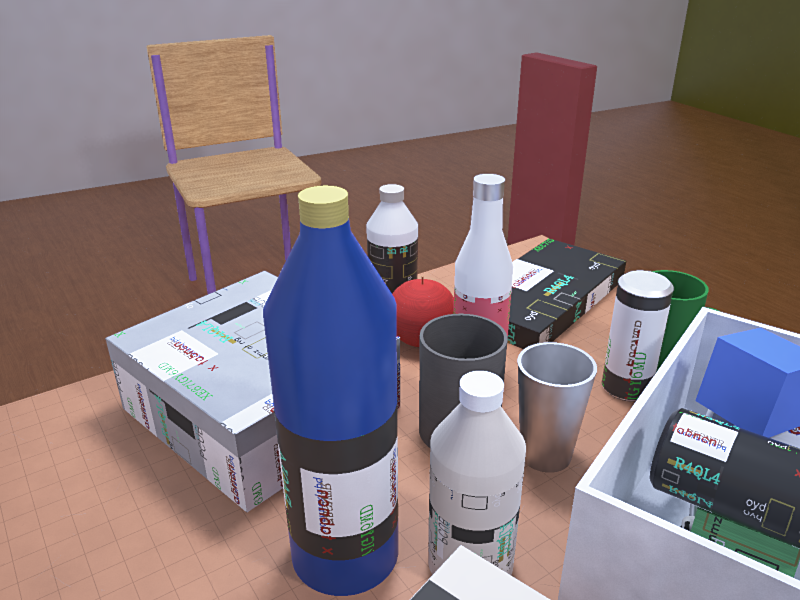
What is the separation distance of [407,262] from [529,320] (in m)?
0.169

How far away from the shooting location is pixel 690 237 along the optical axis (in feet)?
9.787

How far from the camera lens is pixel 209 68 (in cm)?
236.4

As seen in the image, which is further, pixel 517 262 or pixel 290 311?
pixel 517 262

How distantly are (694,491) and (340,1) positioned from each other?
3.652 meters

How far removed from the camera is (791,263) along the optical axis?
9.068 feet

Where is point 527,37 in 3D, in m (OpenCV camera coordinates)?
(0.780, -1.605, 4.291)

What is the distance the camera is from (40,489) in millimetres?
641

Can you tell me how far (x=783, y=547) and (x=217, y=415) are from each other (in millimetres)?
443

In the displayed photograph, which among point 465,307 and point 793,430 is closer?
point 793,430

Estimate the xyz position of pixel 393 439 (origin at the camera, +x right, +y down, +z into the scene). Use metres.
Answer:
(-0.005, 0.100, 0.501)

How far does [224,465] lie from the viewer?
610 mm

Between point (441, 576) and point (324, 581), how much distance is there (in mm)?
169

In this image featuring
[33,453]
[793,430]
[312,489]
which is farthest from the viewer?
[33,453]

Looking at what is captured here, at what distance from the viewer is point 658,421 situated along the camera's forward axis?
0.630 metres

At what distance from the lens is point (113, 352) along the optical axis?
0.698 meters

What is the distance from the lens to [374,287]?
443 mm

